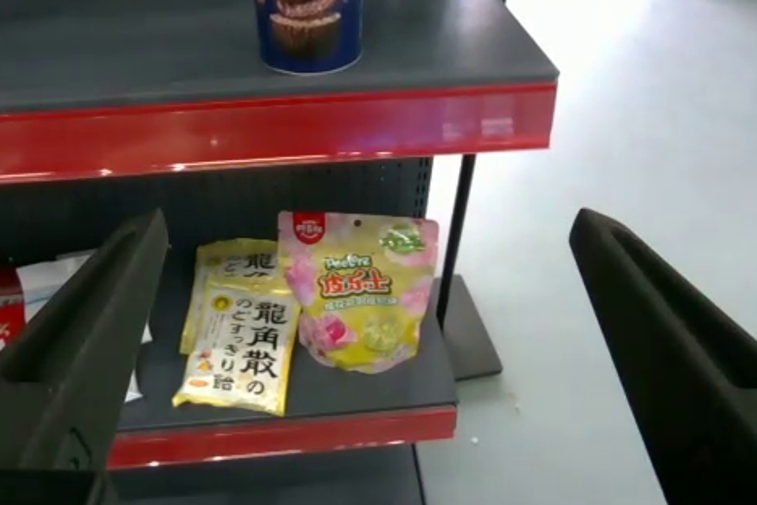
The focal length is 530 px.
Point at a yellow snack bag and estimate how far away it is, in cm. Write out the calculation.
Pixel: (356, 259)
Edge pixels: (292, 290), (430, 297)
Apparent span = sqrt((430 - 292)**2 + (297 - 290)**2) = 138 px
Physical span ~ 15.6 cm
Depth = focal length * physical span / apparent span = 530 * 15.6 / 138 = 59.9 cm
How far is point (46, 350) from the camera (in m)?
0.084
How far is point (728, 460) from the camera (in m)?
0.077
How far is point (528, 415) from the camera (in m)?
1.195
